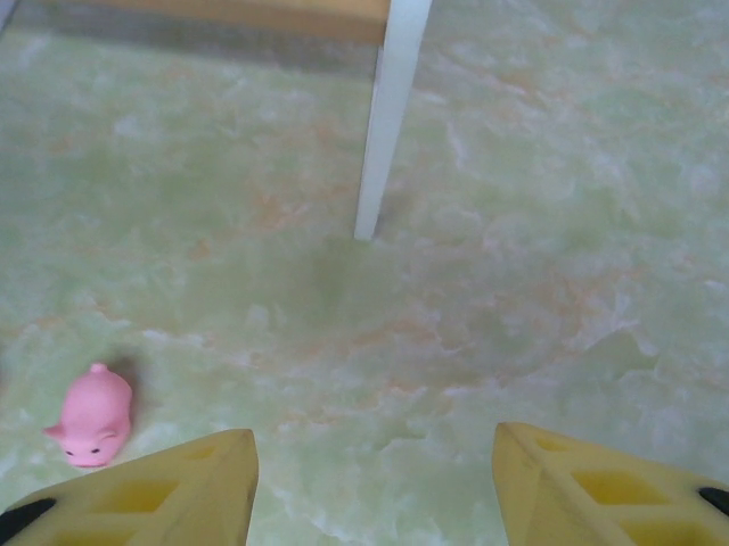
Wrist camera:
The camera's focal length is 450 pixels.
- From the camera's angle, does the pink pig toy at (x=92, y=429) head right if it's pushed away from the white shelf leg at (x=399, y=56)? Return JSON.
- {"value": "no"}
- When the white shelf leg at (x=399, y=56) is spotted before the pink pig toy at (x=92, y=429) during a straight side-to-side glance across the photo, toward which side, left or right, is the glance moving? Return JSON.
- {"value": "left"}
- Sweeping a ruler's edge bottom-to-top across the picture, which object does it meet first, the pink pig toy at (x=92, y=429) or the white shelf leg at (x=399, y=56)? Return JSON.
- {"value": "the pink pig toy"}
